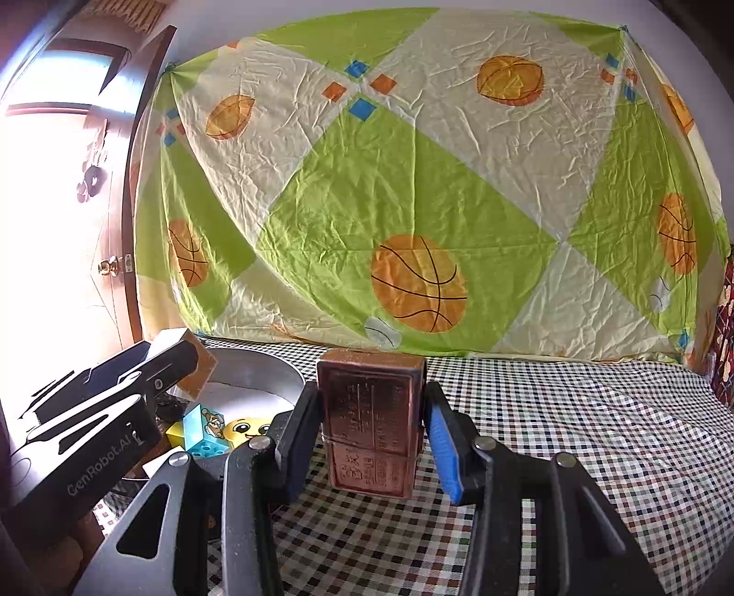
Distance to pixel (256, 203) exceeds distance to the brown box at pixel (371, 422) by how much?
36.2 centimeters

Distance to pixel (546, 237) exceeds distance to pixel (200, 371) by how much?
22.5 centimeters

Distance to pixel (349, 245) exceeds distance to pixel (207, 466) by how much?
38.3 centimeters

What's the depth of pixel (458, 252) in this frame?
41.1 centimeters

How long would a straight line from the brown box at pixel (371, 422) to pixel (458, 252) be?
35.9 centimeters

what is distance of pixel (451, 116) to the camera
35.8 centimeters

